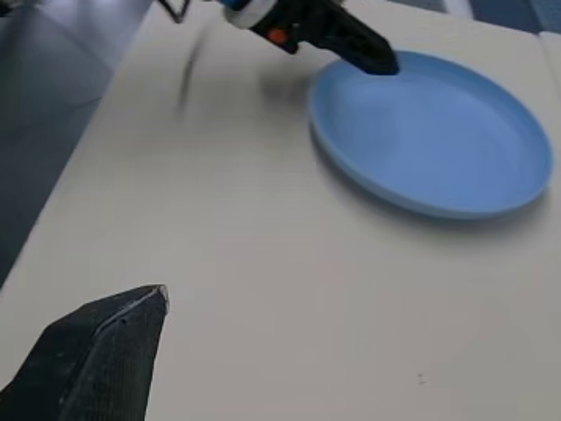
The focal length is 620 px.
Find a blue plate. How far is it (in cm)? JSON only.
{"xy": [432, 139], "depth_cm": 47.4}
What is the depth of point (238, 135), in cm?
43.8
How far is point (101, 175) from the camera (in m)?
0.389
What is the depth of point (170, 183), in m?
0.397
